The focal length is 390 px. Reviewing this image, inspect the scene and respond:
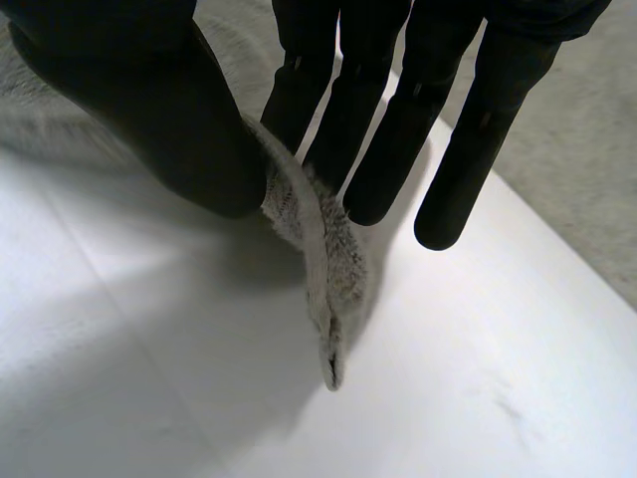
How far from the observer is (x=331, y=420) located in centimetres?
17.0

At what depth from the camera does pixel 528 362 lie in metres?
0.284

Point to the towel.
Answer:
[324, 260]

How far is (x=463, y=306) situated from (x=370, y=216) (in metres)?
0.181

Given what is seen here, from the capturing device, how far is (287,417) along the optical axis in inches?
6.29

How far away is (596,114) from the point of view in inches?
19.17

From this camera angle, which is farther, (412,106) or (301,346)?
(301,346)

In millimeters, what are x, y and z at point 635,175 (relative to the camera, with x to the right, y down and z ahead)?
(399, -75, 483)

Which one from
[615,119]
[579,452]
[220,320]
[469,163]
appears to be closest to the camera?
[469,163]

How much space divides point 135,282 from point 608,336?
1.510ft

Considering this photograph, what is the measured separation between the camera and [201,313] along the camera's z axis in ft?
0.551

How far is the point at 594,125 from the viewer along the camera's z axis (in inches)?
19.39

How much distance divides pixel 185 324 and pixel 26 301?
0.182ft

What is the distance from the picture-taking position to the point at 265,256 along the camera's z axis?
0.207 m

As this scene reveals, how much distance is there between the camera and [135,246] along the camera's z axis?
0.558ft

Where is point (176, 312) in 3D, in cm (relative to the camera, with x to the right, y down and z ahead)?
(-5.7, 3.2, 16.2)

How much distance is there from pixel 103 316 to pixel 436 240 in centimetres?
12.3

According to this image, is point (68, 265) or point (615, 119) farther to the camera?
point (615, 119)
